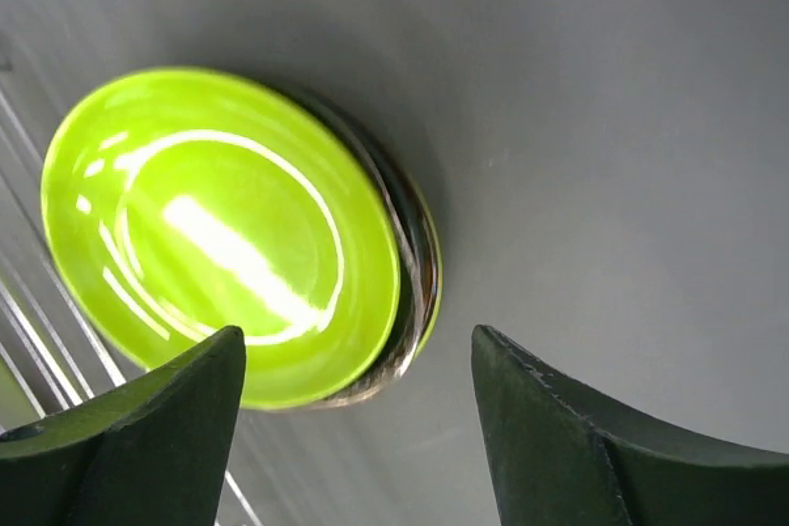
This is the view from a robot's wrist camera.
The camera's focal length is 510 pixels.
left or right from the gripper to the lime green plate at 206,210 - left
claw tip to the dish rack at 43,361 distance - 31.8 centimetres
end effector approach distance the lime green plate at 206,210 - 7.6 centimetres
